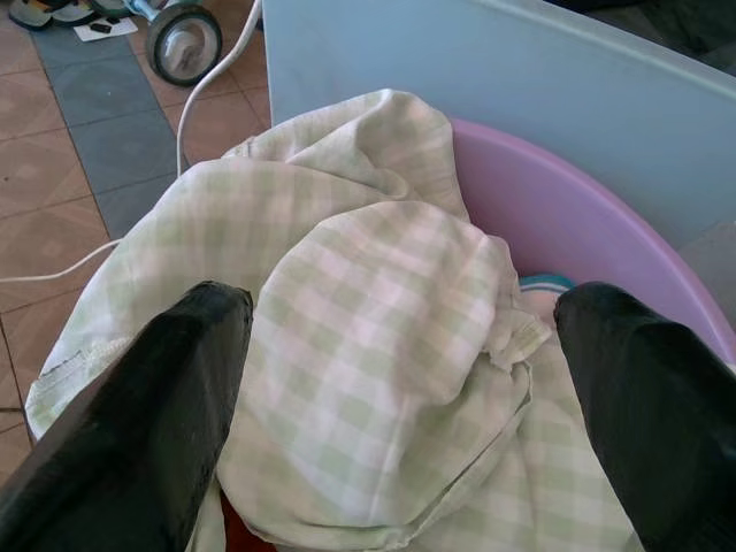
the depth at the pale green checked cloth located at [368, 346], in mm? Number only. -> 201
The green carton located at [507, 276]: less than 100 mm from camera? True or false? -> not in the image
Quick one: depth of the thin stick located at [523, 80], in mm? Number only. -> not in frame
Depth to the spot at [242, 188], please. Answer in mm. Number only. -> 231
